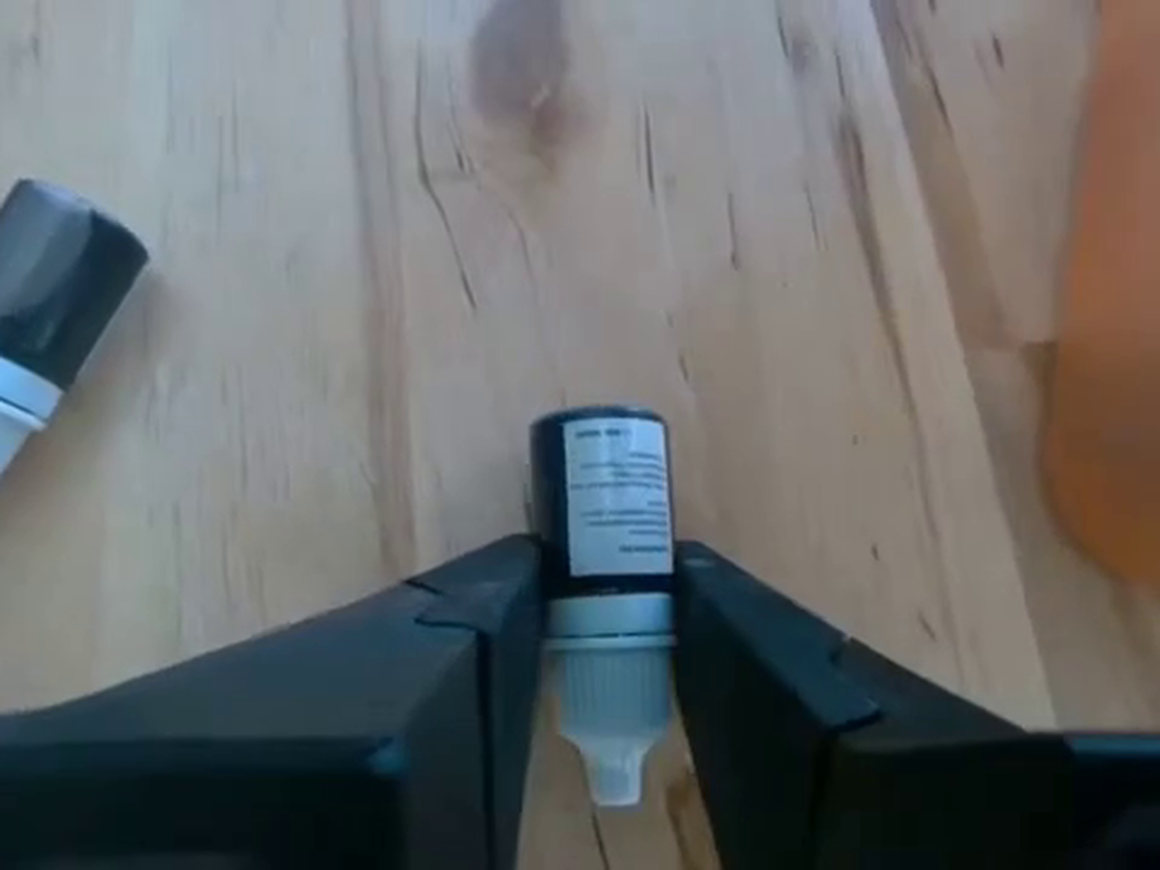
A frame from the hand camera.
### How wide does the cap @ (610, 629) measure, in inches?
0.5in

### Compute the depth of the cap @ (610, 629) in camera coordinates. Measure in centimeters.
9.4cm

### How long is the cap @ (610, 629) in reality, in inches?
1.0in

